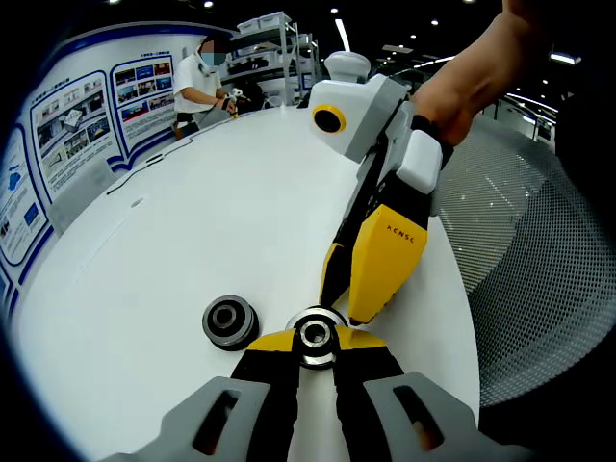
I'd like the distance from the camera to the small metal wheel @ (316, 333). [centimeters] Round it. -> 13
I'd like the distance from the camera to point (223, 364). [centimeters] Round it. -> 12
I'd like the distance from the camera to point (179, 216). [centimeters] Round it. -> 28
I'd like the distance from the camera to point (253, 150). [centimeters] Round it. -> 48
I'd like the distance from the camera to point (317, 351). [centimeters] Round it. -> 11
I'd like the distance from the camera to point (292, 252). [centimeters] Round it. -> 20
